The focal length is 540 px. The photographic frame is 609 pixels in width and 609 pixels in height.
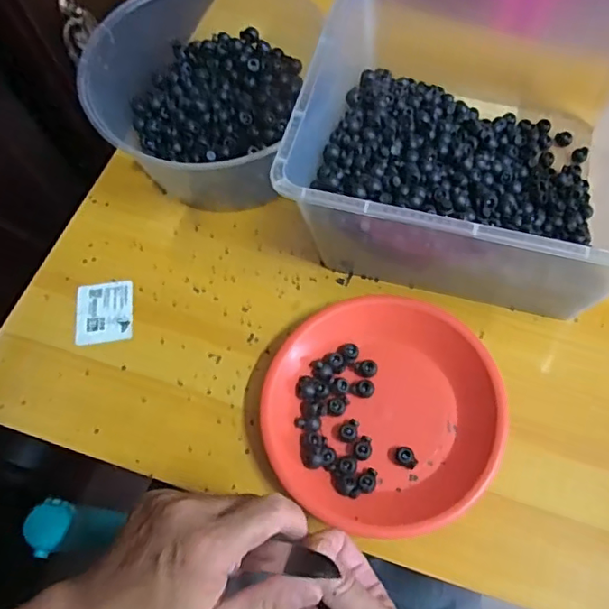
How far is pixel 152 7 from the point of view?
0.545 m

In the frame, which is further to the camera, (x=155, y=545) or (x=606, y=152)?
(x=606, y=152)

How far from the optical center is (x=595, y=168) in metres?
0.532

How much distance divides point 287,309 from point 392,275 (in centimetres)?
10.4

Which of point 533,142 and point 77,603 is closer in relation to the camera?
point 77,603

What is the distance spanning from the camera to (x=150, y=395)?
479mm

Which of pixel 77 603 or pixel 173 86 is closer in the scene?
pixel 77 603

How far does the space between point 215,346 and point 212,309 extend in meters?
0.037

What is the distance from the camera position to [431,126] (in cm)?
51.6

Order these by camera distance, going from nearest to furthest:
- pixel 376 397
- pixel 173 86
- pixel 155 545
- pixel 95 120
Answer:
pixel 155 545, pixel 376 397, pixel 95 120, pixel 173 86

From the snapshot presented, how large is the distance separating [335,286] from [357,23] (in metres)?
0.248

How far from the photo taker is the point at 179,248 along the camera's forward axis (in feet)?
1.768

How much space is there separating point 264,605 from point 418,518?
0.153 metres

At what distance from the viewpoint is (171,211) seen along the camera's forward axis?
1.828 ft

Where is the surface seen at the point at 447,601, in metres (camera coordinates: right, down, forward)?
(0.130, 0.268, 0.462)

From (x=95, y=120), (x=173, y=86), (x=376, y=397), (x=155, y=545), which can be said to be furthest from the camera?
(x=173, y=86)

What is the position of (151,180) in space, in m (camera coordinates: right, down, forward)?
(-0.150, -0.123, 0.573)

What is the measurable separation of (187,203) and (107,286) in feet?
0.363

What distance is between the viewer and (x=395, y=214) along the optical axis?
0.373 metres

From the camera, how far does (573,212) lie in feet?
1.607

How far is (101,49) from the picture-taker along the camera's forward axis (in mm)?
522

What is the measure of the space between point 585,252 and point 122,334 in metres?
0.392

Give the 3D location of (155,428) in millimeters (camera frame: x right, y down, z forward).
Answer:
(-121, 104, 464)
